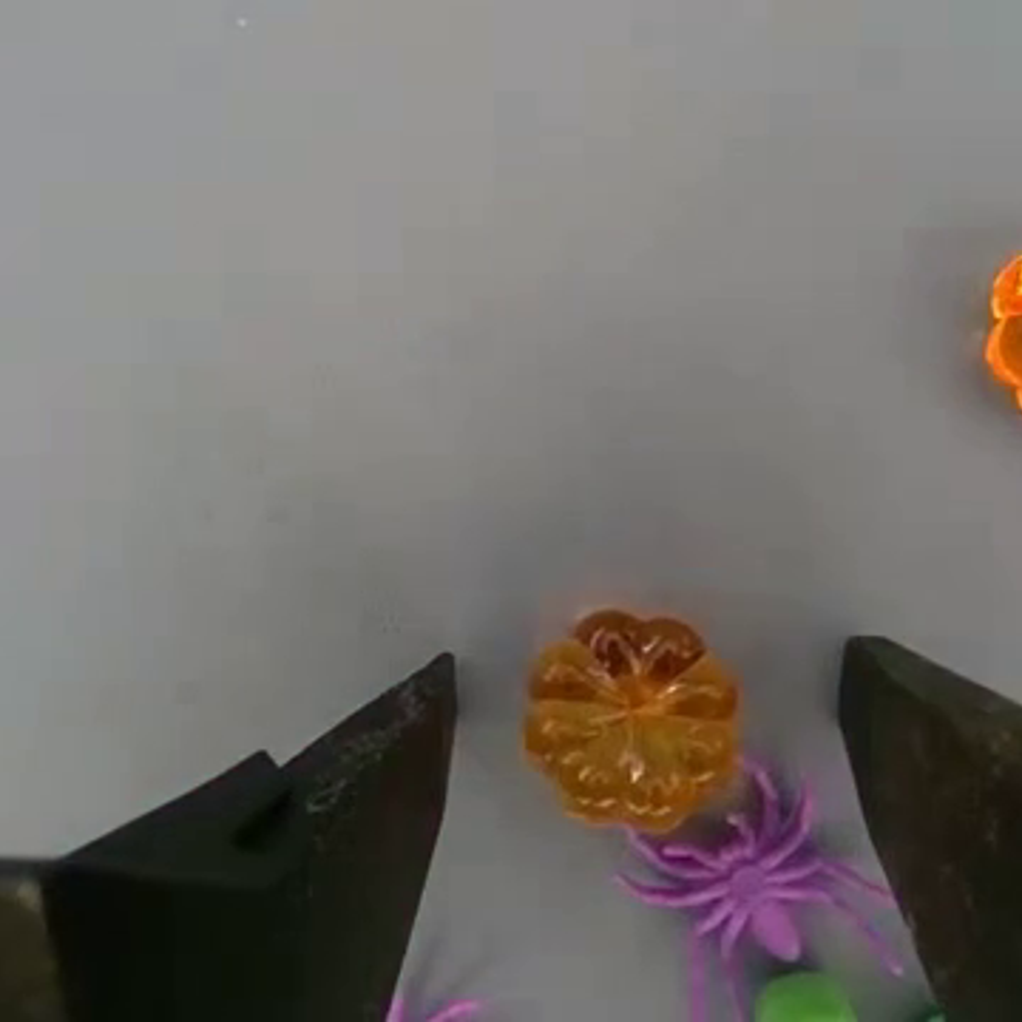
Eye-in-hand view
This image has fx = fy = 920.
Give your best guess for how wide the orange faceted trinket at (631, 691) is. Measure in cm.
It's about 2.2 cm across.
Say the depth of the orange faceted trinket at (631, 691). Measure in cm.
The camera is 9.7 cm from the orange faceted trinket at (631, 691).
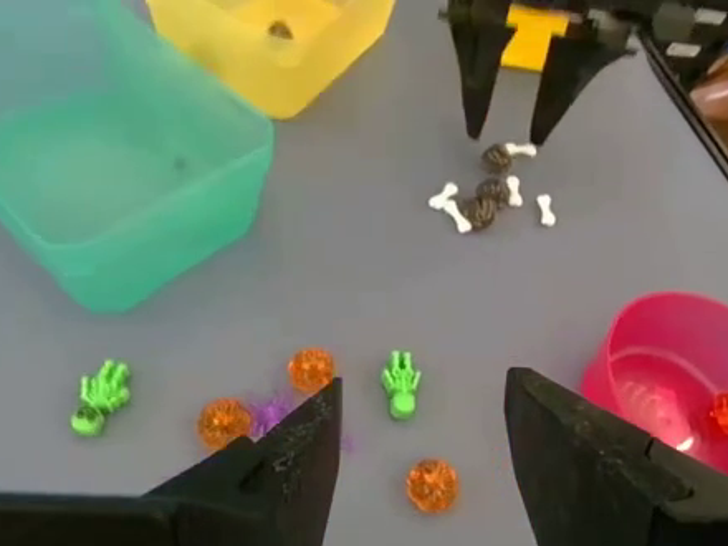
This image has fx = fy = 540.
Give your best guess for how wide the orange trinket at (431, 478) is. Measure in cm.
It's about 2.3 cm across.
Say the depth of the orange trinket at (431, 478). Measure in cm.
The camera is 24.3 cm from the orange trinket at (431, 478).
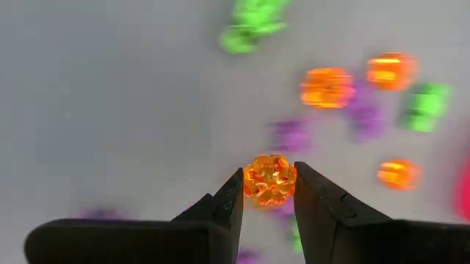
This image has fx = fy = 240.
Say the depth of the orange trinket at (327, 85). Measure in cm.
The camera is 13.3 cm from the orange trinket at (327, 85).
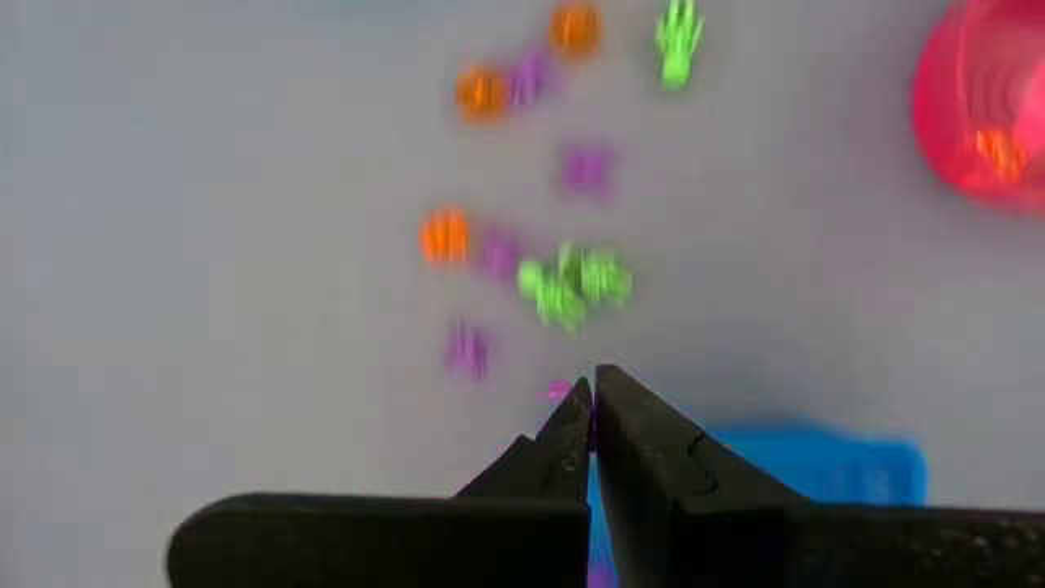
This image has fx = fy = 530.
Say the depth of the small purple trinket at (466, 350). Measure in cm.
The camera is 25.6 cm from the small purple trinket at (466, 350).
